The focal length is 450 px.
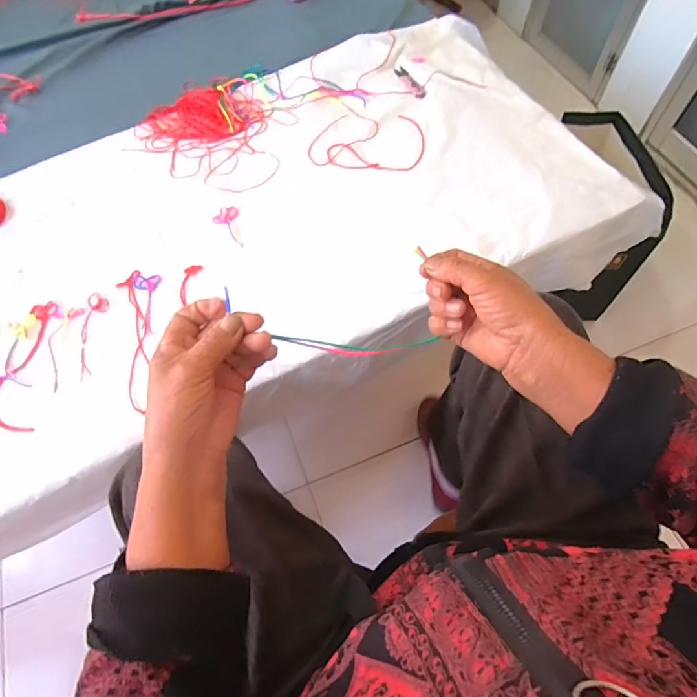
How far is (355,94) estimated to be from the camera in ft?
2.67

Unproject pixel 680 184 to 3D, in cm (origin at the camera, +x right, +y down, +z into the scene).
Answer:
(93.4, -46.1, 125.3)

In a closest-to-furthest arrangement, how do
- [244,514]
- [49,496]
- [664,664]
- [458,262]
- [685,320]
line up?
[664,664], [458,262], [244,514], [49,496], [685,320]

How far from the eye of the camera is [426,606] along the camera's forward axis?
0.725 feet

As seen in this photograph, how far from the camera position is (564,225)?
63.9 cm

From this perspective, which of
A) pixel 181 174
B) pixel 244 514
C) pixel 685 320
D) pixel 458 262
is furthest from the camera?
pixel 685 320

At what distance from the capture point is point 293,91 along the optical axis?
0.82 meters

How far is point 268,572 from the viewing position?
404mm

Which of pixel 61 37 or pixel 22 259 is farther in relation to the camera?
pixel 61 37

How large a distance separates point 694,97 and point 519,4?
0.81m

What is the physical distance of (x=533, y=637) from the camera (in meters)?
0.18

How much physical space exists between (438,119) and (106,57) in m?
0.71

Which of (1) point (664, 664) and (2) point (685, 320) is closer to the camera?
(1) point (664, 664)

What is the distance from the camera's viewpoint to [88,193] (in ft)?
2.39

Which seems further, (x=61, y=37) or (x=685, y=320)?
(x=685, y=320)

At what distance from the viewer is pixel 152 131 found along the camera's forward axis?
78.9 cm

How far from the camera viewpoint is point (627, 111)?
1324 mm

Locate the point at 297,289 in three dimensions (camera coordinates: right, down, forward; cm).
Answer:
(-7.2, -8.3, 62.2)

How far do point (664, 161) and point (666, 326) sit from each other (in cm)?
47.0

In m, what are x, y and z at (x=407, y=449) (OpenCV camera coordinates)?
(0.123, 0.210, 0.926)

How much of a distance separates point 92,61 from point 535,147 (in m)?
0.89

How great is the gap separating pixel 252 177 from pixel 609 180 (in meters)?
0.55

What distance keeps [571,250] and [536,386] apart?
400 millimetres
